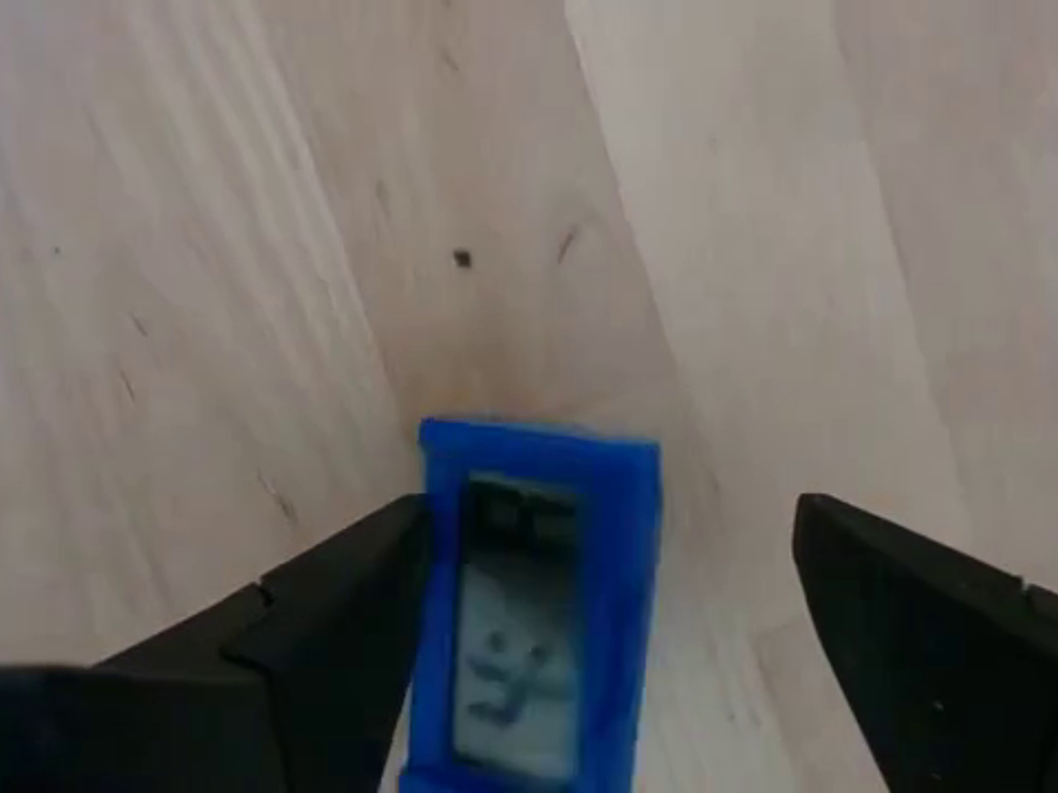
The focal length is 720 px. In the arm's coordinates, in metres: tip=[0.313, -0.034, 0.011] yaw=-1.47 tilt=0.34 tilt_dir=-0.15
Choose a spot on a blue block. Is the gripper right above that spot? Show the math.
Blue block: pixel (532, 624)
Going straight down, the gripper lands at: (611, 520)
Error right in the picture ≈ -0.012 m
Error up in the picture ≈ -0.016 m
Picture right, in the arm's axes = (cos(yaw), sin(yaw)) = (cos(-1.47), sin(-1.47)) = (0.101, -0.995)
Picture up, in the arm's axes = (-sin(yaw), cos(yaw)) = (0.995, 0.101)
Move = error right · picture right + error up · picture up = -0.012 · (0.101, -0.995) + (-0.016) · (0.995, 0.101) = (-0.017, 0.010) m
New position = tip + move = (0.313, -0.034) + (-0.017, 0.010) = (0.296, -0.024) m
Length of the move = √((-0.017)² + 0.010²) = 0.01972 m
Lined up (within 0.02 m)? 0.01972 < 0.02, so yes
